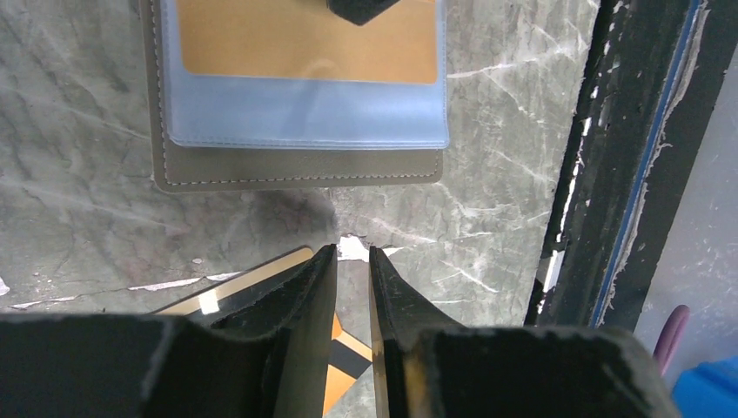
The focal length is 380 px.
shallower of point (x=700, y=196) and point (x=81, y=312) = Point (x=81, y=312).
point (x=157, y=246) camera range = 14.0 centimetres.
depth of point (x=578, y=248) = 24.7 centimetres.
point (x=245, y=352) distance from lens = 4.3 centimetres.
camera depth of point (x=487, y=225) = 20.7 centimetres.
